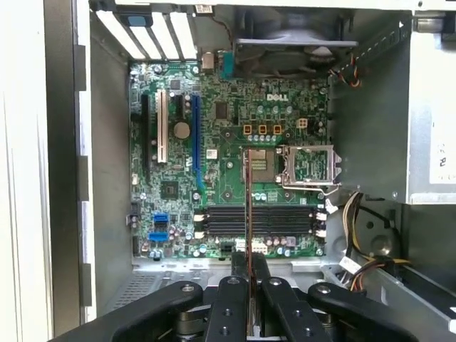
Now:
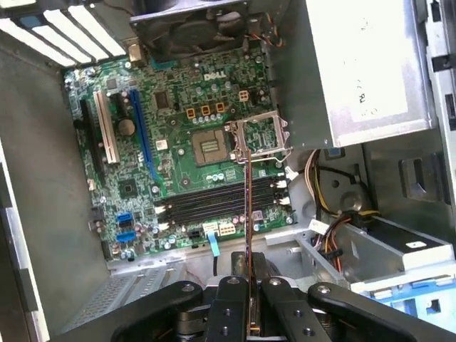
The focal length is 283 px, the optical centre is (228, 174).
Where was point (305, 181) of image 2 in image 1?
[342, 217]
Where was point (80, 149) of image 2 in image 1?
[130, 142]
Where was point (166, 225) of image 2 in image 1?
[202, 234]
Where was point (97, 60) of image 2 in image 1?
[166, 58]
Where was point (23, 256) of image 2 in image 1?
[88, 250]
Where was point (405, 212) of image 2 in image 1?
[442, 271]
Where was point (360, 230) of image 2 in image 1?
[395, 279]
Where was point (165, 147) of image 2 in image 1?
[215, 156]
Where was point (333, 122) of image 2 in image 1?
[410, 179]
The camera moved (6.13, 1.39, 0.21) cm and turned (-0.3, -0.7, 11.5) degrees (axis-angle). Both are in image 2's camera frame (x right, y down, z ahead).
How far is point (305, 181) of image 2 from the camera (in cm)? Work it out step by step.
Match in image 1: (342, 217)
Lens distortion: small
Without the rotation = (342, 217) rotated by (0.3, 0.7, -11.5) degrees = (352, 192)
Disparity in x = 352 - 305 = 47 px
Pixels from centre = 352 - 228 = 124 px
Depth = (focal length × move right - pixels from centre × move ahead) / disparity = (283 × 6.13 - 124 × 0.21) / 47 = (1734.79 - 26.04) / 47 = 1708.75 / 47 = 36.4 cm
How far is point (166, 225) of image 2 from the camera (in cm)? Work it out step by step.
Match in image 1: (202, 234)
Lens distortion: small
Without the rotation = (202, 234) rotated by (0.3, 0.7, -11.5) degrees = (218, 236)
Disparity in x = 218 - 166 = 52 px
Pixels from centre = 218 - 228 = -10 px
Depth = (focal length × move right - pixels from centre × move ahead) / disparity = (283 × 6.13 - (-10) × 0.21) / 52 = (1734.79 - (-2.1)) / 52 = 1736.89 / 52 = 33.4 cm
